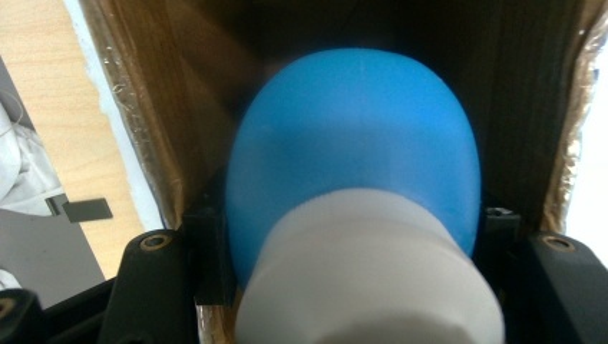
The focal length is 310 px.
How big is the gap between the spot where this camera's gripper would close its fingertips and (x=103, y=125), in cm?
23.7

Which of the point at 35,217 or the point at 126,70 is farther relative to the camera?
the point at 35,217

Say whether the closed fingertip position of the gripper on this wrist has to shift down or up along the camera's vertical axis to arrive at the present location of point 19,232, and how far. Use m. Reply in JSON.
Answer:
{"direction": "down", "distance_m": 0.209}

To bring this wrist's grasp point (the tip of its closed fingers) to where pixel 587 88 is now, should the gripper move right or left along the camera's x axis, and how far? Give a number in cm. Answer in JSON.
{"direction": "right", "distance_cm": 4.8}

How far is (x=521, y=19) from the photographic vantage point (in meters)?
0.08

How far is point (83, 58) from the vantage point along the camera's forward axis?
0.788ft

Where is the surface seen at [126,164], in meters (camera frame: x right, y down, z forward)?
(-0.151, -0.007, 0.263)

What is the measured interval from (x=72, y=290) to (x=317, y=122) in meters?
1.51

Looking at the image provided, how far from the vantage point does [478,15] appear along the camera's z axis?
97 millimetres

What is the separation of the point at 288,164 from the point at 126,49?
1.70 inches

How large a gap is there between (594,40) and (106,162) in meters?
0.32

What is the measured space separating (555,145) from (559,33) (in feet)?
0.08

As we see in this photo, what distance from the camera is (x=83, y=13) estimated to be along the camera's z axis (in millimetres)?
61

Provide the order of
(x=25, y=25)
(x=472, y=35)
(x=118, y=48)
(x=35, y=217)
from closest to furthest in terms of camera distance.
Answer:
1. (x=118, y=48)
2. (x=472, y=35)
3. (x=25, y=25)
4. (x=35, y=217)

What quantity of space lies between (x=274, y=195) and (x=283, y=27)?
0.17m

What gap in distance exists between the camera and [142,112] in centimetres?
7.1

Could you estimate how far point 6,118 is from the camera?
94.0cm

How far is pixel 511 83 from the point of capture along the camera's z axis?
0.270 feet

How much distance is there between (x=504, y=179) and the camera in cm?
7.5

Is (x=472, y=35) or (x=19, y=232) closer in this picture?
(x=472, y=35)

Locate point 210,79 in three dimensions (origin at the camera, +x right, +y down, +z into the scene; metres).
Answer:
(-0.035, -0.034, 0.114)

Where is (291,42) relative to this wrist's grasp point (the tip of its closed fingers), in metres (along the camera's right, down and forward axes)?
(-0.018, -0.097, 0.100)

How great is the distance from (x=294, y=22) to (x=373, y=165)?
17.2 centimetres

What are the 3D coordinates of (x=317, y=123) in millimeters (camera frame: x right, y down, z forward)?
(3, -11, 71)

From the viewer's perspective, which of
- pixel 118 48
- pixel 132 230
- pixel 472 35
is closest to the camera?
pixel 118 48

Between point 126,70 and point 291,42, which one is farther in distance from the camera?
point 291,42

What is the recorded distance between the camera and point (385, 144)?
0.07 meters
